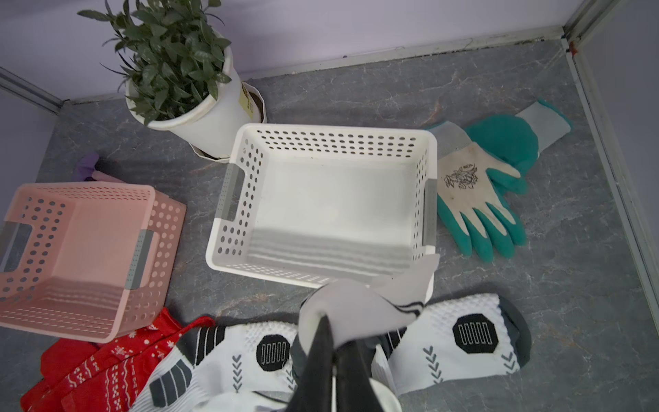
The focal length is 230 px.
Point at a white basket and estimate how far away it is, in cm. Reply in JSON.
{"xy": [333, 213], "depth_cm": 37.9}
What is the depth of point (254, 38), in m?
0.436
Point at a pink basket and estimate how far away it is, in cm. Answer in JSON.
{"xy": [85, 286], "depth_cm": 42.2}
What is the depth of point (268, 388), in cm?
33.3
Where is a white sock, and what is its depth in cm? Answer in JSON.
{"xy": [463, 341], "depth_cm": 30.7}
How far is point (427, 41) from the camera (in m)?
0.435
